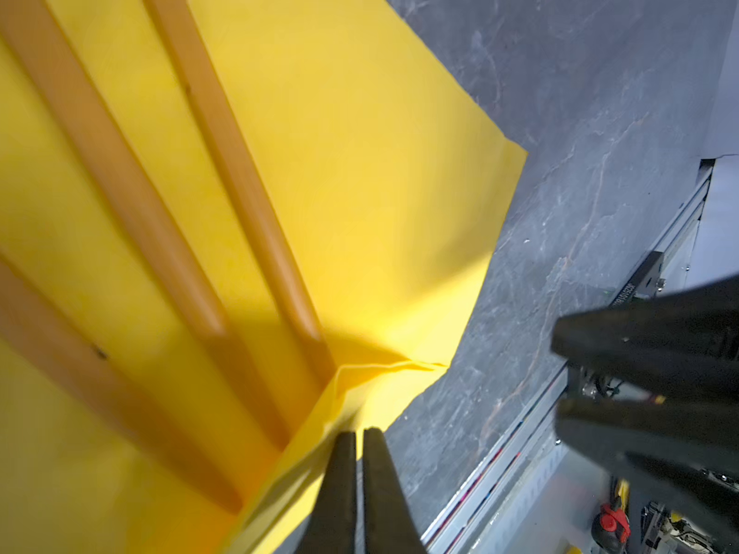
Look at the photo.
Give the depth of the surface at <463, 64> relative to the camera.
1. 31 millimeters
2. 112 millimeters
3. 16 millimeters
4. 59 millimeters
2
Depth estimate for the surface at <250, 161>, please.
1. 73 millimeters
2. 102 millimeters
1
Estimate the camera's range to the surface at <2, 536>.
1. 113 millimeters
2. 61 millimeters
2
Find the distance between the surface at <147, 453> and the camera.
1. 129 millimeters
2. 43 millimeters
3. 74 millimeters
3
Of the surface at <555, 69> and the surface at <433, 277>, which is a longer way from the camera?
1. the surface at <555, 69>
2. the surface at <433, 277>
1
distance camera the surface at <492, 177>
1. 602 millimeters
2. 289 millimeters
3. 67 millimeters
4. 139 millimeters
4
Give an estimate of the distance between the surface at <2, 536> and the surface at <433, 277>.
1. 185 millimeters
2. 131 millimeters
2
